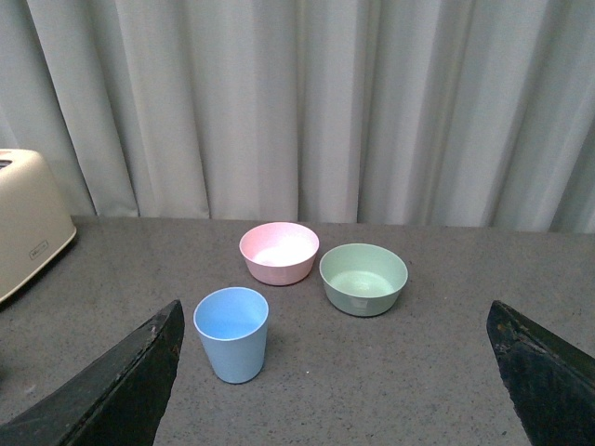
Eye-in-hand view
The point at (382, 127) from the point at (7, 216), distance? Answer in inches. -> The point at (7, 216) lies at a distance from the point at (382, 127) of about 23.3 inches.
Next, the distance between the point at (379, 181) and the point at (101, 366). Answer in inches. -> The distance of the point at (379, 181) from the point at (101, 366) is about 26.3 inches.
distance camera the point at (566, 302)
Answer in inches. -> Looking through the camera, the point at (566, 302) is about 20.4 inches away.
Which is the more faraway one, the point at (392, 182) or the point at (7, 216)? -> Of the point at (392, 182) and the point at (7, 216), the one farther from the camera is the point at (392, 182).
50 inches — is the point at (382, 127) closer than that to the camera? -> yes
Determine the distance from the point at (566, 302) to the point at (503, 349). Answer in inches. -> In the real scene, the point at (566, 302) and the point at (503, 349) are separated by 21.4 inches, point to point.
